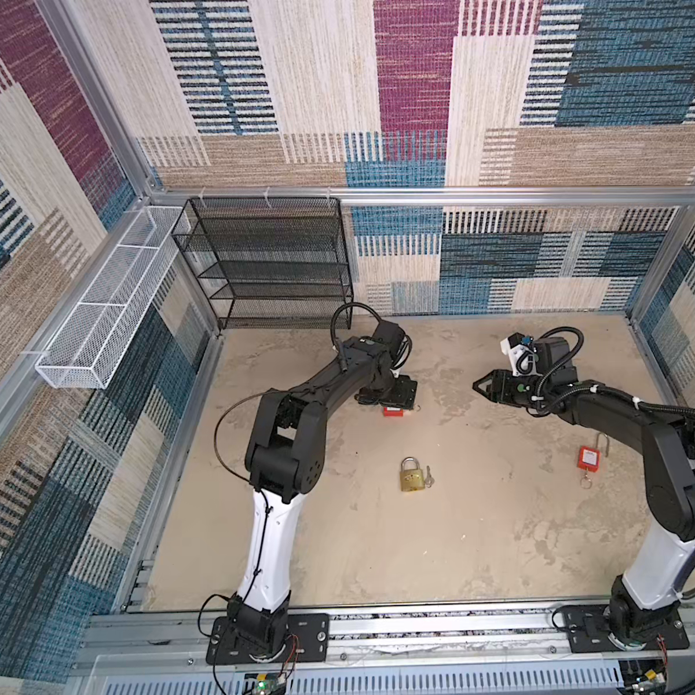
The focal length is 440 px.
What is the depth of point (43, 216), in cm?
69.0
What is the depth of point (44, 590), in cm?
67.0
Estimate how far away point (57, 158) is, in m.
0.722
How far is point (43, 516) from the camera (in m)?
0.677
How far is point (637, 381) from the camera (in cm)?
109.6
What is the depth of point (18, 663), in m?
0.621
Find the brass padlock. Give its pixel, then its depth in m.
(411, 480), 0.914 m
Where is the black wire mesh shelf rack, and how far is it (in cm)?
(261, 262), 112.7 cm
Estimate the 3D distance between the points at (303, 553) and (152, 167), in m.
0.849
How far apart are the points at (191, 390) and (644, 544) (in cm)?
104.9
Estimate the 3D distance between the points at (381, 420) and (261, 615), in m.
0.482
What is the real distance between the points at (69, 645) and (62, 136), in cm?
83.7
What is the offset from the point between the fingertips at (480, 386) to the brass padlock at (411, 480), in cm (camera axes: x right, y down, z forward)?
-15.1, 19.2, -4.7
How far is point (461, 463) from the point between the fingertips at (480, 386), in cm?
17.1
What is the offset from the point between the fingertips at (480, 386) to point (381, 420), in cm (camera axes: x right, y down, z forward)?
-22.1, 8.3, 6.7
